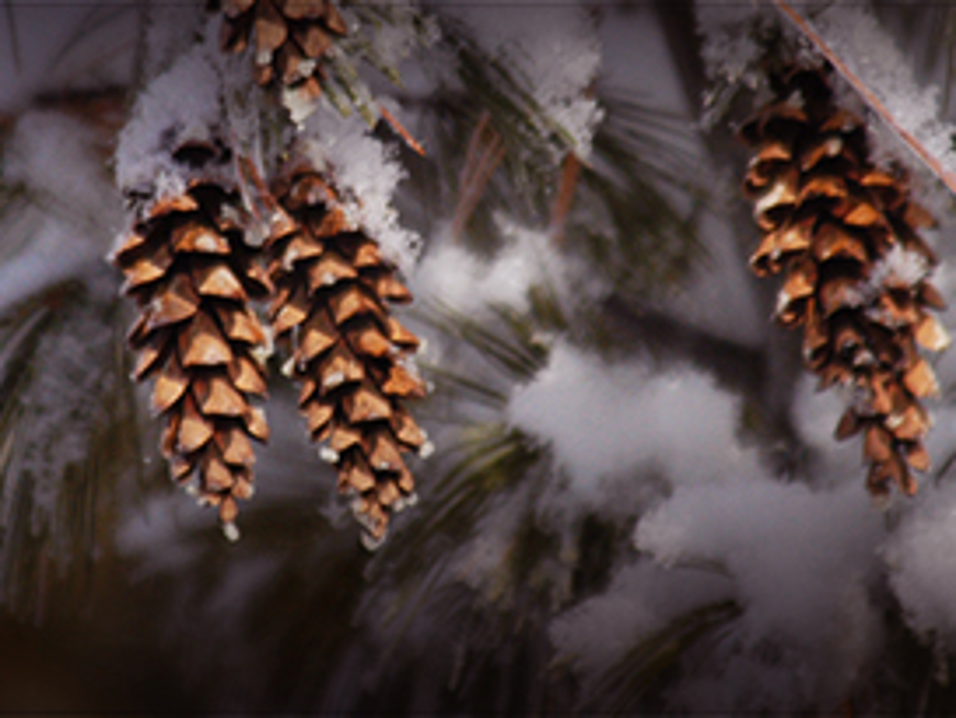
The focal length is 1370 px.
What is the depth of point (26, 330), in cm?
53.6
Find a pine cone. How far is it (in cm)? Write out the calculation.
Location: (849, 267)
Edges: (789, 75), (912, 495)
Size in the image = √((912 - 789)² + (495 - 75)²) = 438 px
Actual size ≈ 12.5 cm
Depth = focal length · actual size / size in the image = 1370 · 12.5 / 438 = 39.1 cm
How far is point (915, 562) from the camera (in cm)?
51.4
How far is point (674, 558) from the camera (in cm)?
54.7
